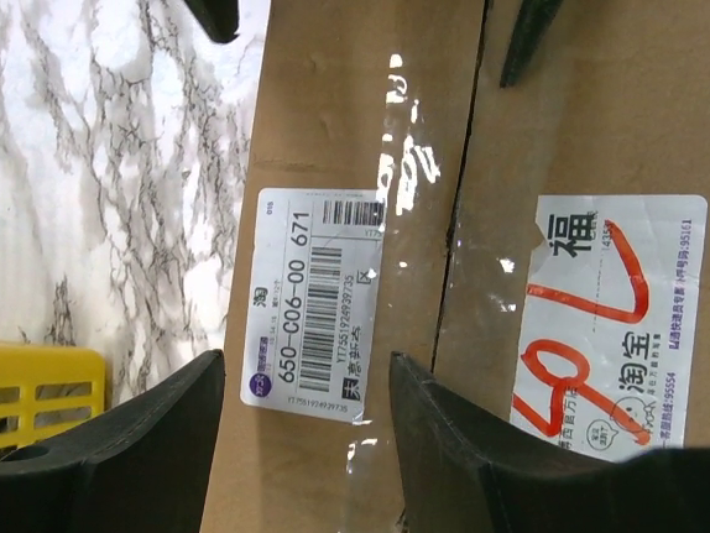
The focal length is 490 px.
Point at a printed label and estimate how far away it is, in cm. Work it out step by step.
Position in the image: (318, 240)
Edge pixels: (301, 413), (323, 190)
Apparent size = √((323 − 301)² + (413 − 190)²) = 224 px
True size ≈ 7.4 cm
Distance = focal length × true size / apparent size = 490 × 7.4 / 224 = 16.2 cm
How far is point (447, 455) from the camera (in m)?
0.078
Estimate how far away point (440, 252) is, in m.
0.146
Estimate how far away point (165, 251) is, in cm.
30.0
